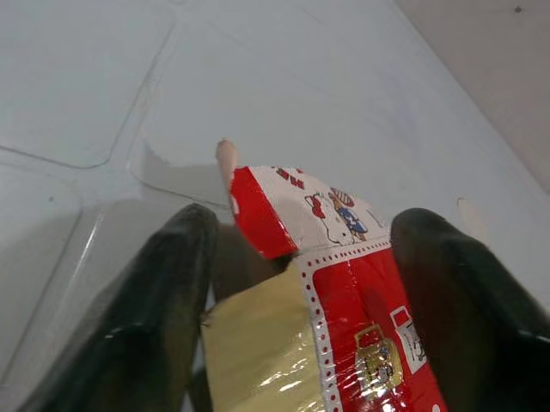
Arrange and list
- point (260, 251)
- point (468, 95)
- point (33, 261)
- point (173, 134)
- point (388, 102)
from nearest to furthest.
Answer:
point (33, 261), point (260, 251), point (173, 134), point (388, 102), point (468, 95)

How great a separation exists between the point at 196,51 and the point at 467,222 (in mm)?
236

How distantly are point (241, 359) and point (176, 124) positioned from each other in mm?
86

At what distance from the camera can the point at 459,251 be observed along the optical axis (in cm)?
7.3

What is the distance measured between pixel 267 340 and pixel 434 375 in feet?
0.134

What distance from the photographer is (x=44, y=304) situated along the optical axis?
79 mm

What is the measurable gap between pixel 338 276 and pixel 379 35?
356mm

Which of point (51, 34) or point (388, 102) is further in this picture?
point (388, 102)

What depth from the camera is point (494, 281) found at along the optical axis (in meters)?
0.064

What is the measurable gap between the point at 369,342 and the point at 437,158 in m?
0.247

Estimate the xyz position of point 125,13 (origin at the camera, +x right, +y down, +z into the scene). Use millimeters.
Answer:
(-62, -78, 144)

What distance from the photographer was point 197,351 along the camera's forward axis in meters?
0.090

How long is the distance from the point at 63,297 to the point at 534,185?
25.49 inches

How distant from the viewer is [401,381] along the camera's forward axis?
107 millimetres

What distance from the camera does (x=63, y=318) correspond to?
0.261 feet

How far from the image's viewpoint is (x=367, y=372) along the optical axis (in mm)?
99

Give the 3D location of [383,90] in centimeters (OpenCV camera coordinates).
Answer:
(9.4, -9.6, 30.1)

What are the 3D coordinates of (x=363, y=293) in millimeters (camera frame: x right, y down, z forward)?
(27, 29, 109)

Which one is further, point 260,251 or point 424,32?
point 424,32

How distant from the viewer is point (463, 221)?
0.882ft

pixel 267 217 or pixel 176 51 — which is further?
pixel 176 51

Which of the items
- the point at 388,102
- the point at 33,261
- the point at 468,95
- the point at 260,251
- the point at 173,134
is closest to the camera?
the point at 33,261

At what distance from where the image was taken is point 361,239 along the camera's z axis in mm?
132
